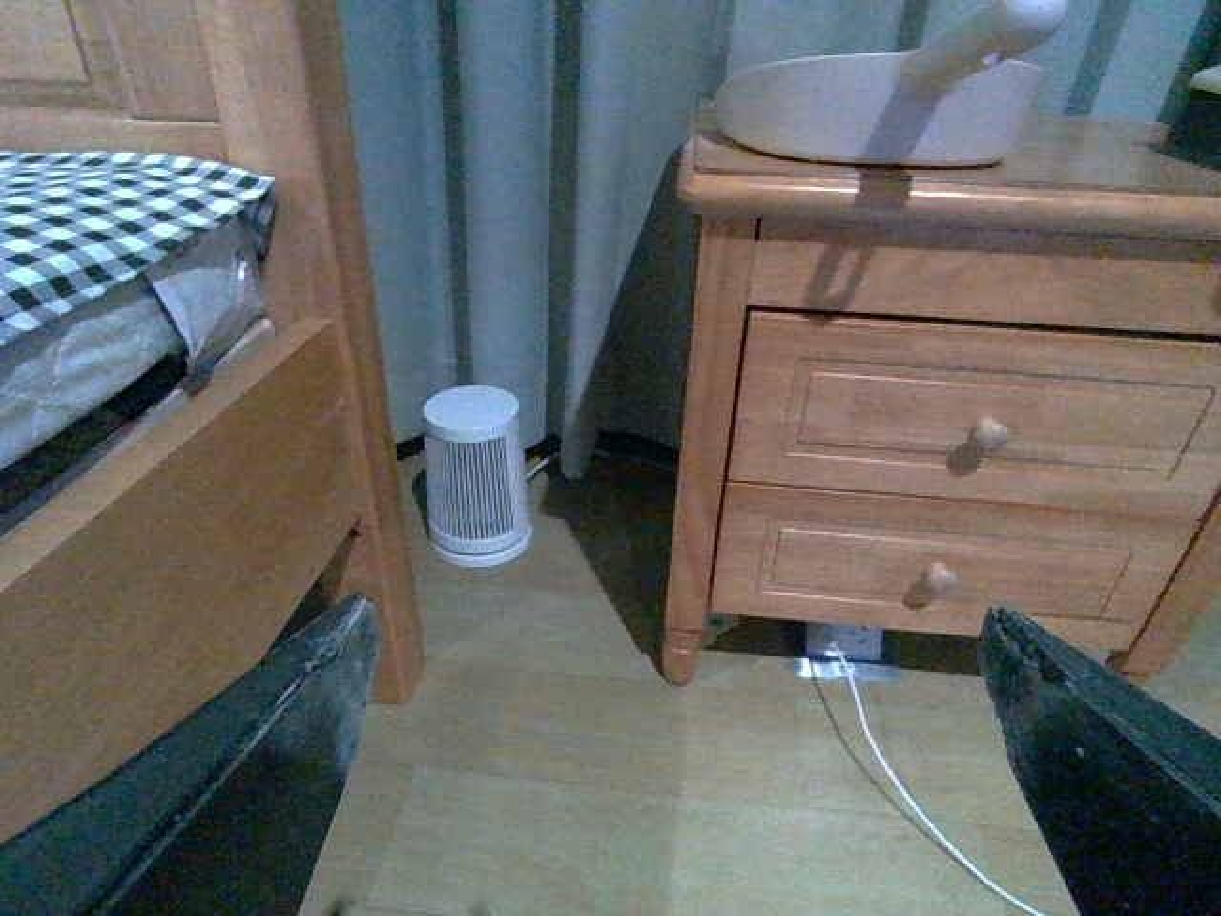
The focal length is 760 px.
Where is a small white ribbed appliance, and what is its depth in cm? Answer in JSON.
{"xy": [472, 476], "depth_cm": 87.6}
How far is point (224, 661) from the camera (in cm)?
39.1
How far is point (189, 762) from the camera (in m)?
0.070
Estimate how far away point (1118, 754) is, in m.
0.077
